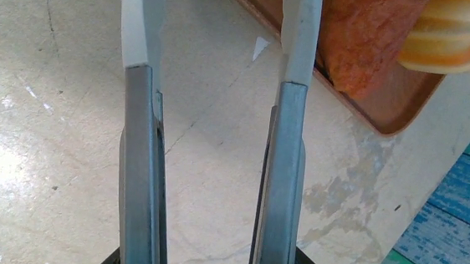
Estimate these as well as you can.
Prompt: If this photo were placed immediately to the right of another photo, would the glossy orange-yellow plastic loaf at (437, 43) be closer to the join than to this photo's outer edge?
Response: no

Prompt: Holding the gripper still, which way must the glossy orange-yellow plastic loaf at (437, 43) be shifted, left or right as the camera sees it, to end up at the gripper?
Response: left

